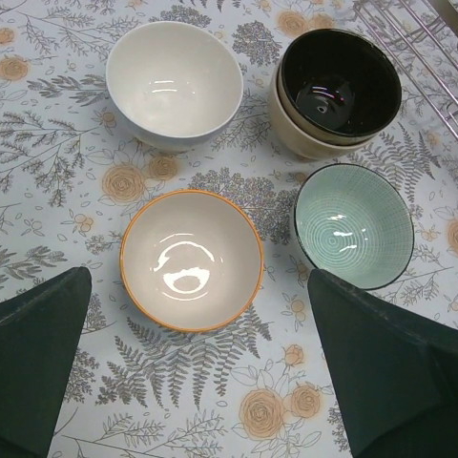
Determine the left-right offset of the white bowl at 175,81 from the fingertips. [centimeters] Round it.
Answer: 3 centimeters to the left
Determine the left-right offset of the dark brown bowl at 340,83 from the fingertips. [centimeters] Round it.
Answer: 14 centimeters to the right
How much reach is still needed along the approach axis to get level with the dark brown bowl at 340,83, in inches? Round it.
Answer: Around 11 inches
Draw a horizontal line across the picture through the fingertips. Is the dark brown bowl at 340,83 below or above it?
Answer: Above
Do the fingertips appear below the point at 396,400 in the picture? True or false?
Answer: False
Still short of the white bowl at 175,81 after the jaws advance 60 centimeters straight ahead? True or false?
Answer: False
